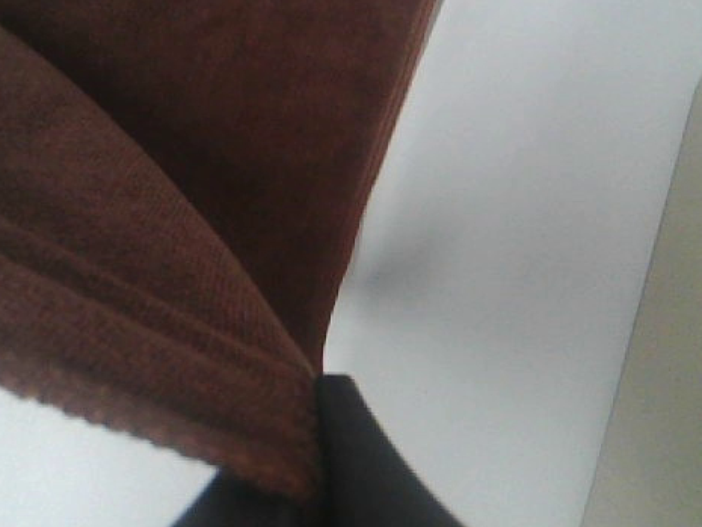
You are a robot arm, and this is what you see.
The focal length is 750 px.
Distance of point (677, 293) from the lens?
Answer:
Measured from the camera, point (677, 293) is 28 centimetres away.
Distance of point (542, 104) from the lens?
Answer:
Measured from the camera, point (542, 104) is 29 centimetres away.
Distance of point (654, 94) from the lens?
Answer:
Measured from the camera, point (654, 94) is 29 centimetres away.
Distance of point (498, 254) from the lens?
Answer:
Measured from the camera, point (498, 254) is 28 centimetres away.
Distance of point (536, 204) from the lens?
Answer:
Measured from the camera, point (536, 204) is 29 centimetres away.
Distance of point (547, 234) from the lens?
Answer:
Measured from the camera, point (547, 234) is 29 centimetres away.
